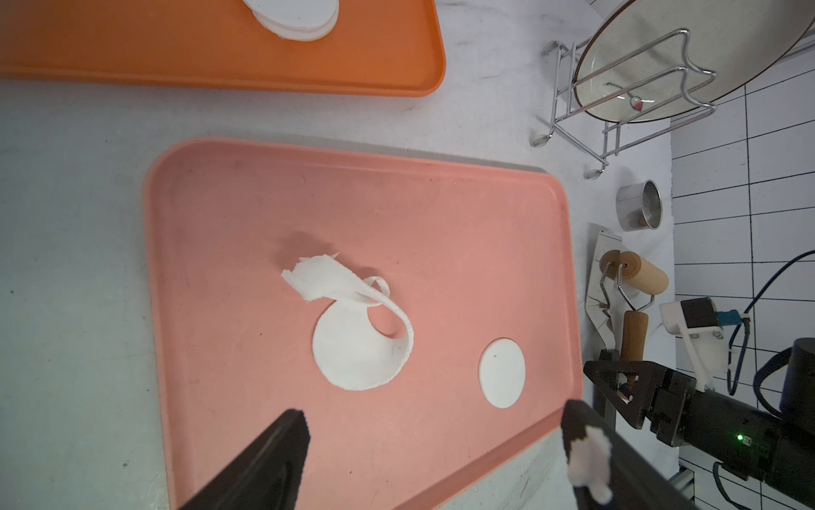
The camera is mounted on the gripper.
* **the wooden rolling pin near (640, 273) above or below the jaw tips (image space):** above
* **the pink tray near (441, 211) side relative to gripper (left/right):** right
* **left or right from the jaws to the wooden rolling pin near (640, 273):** right
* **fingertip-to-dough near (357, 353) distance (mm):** 128
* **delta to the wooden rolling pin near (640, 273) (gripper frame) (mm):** right 304 / down 109 / forward 273
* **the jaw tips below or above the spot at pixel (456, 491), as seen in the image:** above
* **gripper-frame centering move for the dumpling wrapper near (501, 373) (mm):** right 88 / down 147
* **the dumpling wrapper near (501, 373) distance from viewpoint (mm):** 294
